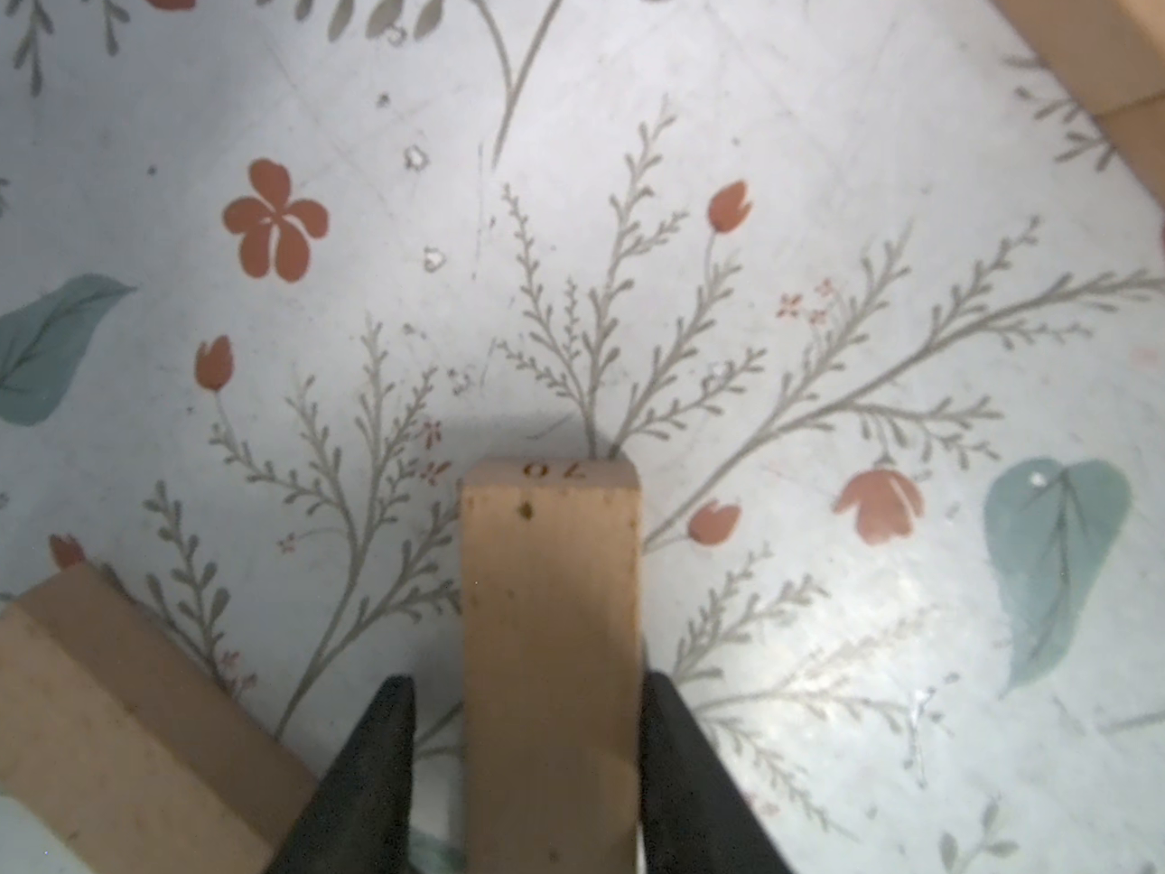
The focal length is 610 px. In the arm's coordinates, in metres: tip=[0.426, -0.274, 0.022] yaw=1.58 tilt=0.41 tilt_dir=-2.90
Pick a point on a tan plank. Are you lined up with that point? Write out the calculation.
Tan plank: pixel (550, 668)
Going straight down, the gripper lands at: (520, 704)
Offset right in the image ≈ 0.006 m
Offset up in the image ≈ 0.013 m
Image right, in the arm's axes = (cos(yaw), sin(yaw)) = (cos(1.58), sin(1.58)) = (-0.009, 1.000)
Image up, in the arm's axes = (-sin(yaw), cos(yaw)) = (-1.000, -0.009)
Move = offset right * image right + offset up * image up = 0.006 * (-0.009, 1.000) + 0.013 * (-1.000, -0.009) = (-0.013, 0.006) m
New position = tip + move = (0.426, -0.274) + (-0.013, 0.006) = (0.413, -0.268) m
Length of the move = sqrt((-0.013)^2 + 0.006^2) = 0.014 m
Lined up (within 0.02 m)? 0.014 < 0.02, so yes
